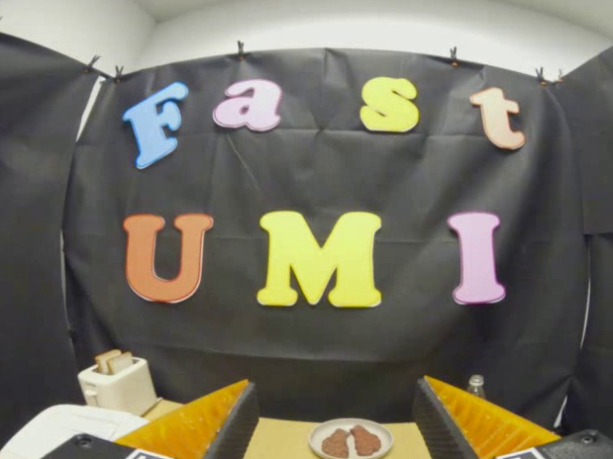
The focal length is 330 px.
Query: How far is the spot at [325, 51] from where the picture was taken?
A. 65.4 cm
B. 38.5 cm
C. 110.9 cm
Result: C
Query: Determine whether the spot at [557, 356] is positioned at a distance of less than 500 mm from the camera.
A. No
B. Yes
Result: A
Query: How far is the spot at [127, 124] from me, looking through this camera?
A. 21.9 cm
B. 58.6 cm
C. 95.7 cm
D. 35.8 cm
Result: C
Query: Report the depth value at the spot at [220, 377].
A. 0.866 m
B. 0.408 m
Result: A
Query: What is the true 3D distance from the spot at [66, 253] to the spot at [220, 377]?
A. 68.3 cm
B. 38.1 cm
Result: A
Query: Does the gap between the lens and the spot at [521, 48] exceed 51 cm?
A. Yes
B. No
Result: A
